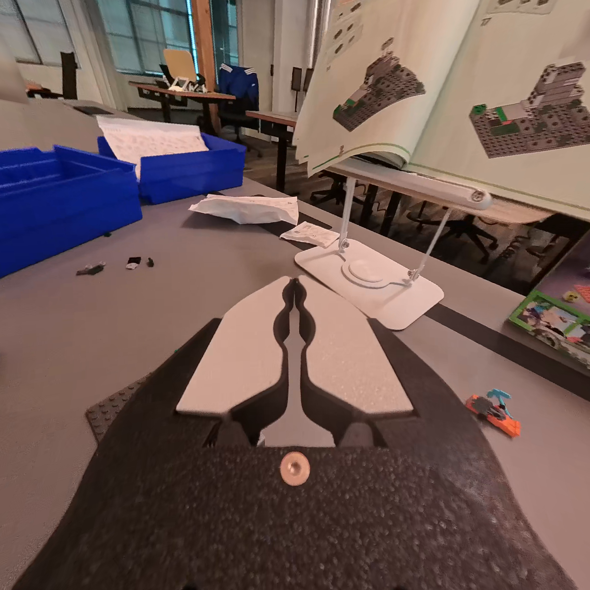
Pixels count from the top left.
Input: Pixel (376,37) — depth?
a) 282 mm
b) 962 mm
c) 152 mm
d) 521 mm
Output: a
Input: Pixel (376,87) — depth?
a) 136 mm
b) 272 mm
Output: b
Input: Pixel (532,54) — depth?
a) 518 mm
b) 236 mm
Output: b
